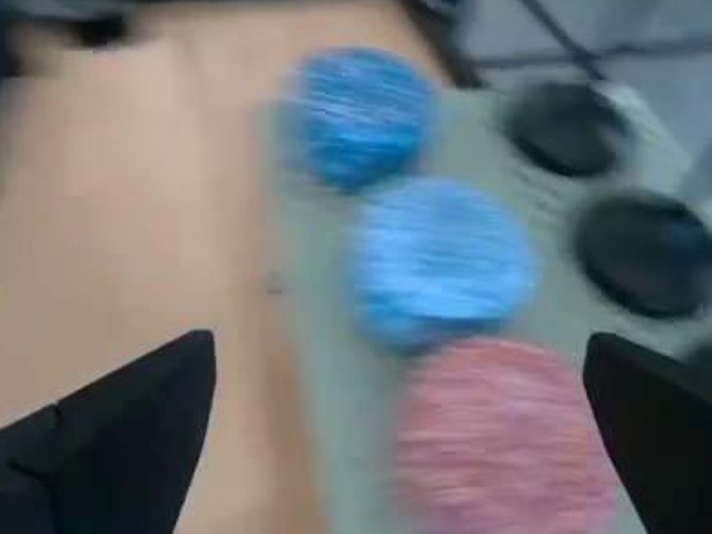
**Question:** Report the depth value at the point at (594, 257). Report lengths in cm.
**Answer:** 24.4

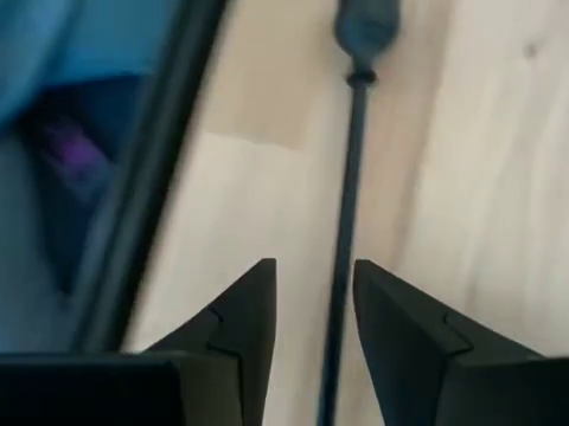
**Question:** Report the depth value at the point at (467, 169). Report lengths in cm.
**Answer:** 13.8

